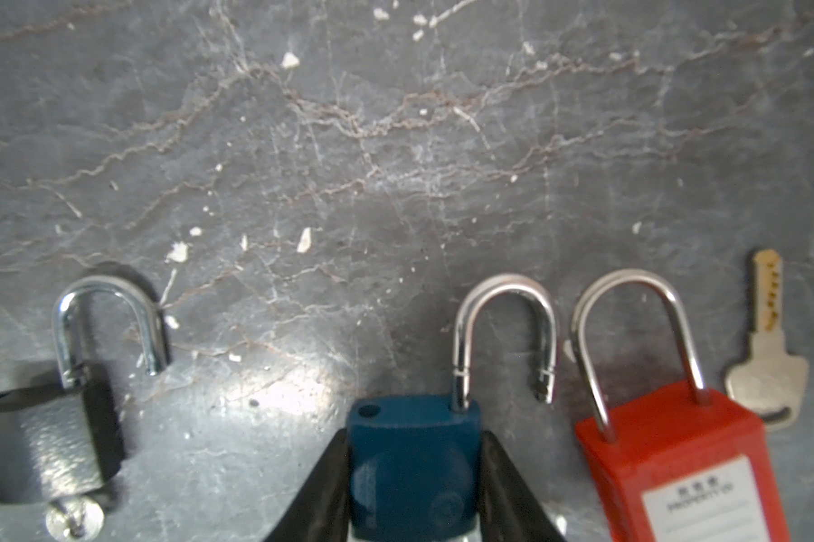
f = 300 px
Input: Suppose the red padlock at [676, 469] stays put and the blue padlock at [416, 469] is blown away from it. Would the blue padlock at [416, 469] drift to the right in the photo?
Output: no
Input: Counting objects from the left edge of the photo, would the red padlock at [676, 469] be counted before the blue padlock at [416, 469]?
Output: no
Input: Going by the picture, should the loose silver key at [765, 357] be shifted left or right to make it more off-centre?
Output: right
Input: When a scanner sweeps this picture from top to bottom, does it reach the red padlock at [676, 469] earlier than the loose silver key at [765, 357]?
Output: no
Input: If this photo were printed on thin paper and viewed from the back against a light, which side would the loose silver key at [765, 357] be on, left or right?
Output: left
